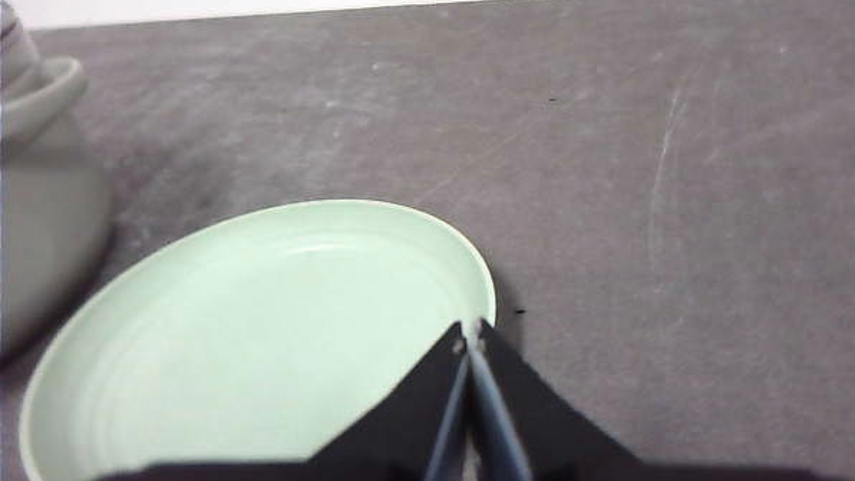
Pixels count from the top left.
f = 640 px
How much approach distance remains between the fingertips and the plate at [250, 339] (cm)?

15.4 centimeters ahead.

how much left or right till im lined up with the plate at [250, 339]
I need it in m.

Roughly 0.106 meters left.

